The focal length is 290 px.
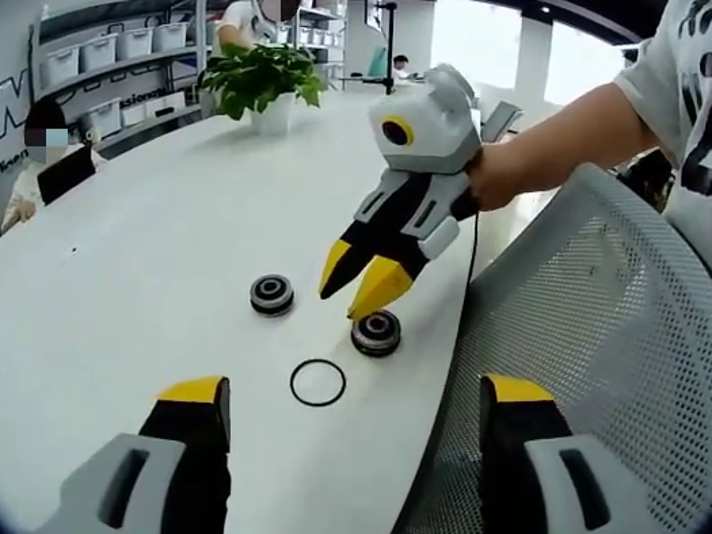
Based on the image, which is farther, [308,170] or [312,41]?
[312,41]

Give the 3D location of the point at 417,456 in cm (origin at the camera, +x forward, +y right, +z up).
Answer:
(17.2, 4.2, -13.8)

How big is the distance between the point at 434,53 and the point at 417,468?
575.4cm

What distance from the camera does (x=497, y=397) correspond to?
85 mm

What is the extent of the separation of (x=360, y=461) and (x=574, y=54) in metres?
6.080

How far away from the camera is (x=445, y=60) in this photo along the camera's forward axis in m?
4.035

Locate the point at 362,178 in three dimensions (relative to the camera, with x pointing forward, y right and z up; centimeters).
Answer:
(52.7, 1.2, 16.8)

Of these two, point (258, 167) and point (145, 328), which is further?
point (258, 167)

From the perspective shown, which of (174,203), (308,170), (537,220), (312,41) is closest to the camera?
(537,220)

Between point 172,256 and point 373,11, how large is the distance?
6.812 ft

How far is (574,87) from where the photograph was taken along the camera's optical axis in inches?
127.02

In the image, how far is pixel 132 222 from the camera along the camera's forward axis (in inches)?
15.96

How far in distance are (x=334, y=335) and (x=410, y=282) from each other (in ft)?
0.319

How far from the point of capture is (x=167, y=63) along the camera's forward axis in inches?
70.27

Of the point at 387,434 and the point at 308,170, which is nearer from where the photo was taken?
the point at 387,434

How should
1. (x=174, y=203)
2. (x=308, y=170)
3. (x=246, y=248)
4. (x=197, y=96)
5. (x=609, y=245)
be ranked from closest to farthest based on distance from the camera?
(x=609, y=245), (x=246, y=248), (x=174, y=203), (x=308, y=170), (x=197, y=96)

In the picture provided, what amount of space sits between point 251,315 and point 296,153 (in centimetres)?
48.8

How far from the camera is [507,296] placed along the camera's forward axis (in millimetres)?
261

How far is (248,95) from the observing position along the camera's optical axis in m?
0.667

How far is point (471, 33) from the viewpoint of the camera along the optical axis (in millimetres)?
3565

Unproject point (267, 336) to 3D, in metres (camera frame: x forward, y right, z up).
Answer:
(0.253, -0.082, -0.065)

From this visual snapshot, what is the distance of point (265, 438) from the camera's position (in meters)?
0.180

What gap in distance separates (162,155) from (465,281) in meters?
0.930
